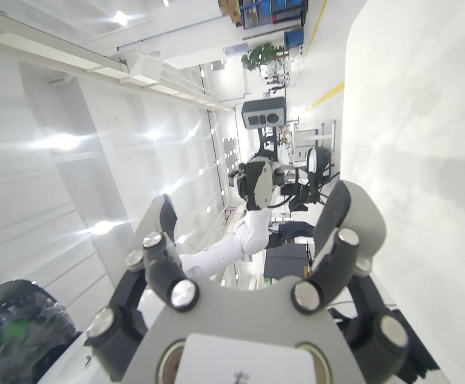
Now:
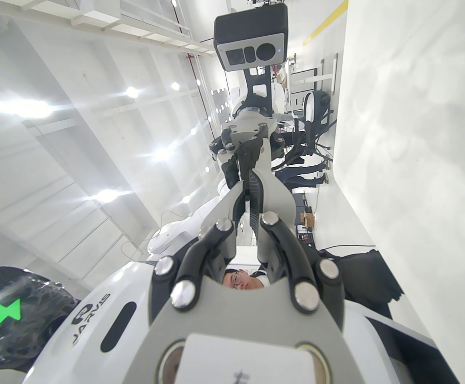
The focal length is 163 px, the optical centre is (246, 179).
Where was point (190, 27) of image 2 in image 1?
[212, 91]
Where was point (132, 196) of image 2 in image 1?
[128, 231]
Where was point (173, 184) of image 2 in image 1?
hidden
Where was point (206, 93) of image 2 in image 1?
[218, 140]
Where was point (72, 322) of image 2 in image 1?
[84, 344]
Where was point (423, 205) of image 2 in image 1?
[421, 242]
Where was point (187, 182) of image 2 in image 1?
[186, 220]
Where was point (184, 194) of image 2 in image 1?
[180, 233]
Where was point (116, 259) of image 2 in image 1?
[90, 305]
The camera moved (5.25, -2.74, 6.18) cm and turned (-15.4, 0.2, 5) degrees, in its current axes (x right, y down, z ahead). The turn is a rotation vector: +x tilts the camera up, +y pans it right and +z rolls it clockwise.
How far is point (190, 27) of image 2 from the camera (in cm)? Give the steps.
In image 1: (212, 91)
Lens distortion: small
With the camera's turn undone = (212, 91) rotated by (15.4, -0.2, -5) degrees = (193, 27)
Parallax in x = 193 - 190 = 3 px, too small to triangulate
Depth by eye ≈ 545.8 cm
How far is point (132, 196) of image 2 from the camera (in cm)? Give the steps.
In image 1: (128, 231)
Lens distortion: small
With the camera's turn undone = (128, 231) rotated by (15.4, -0.2, -5) degrees = (136, 195)
Parallax in x = 136 - 132 = 4 px, too small to triangulate
Depth by eye ≈ 416.2 cm
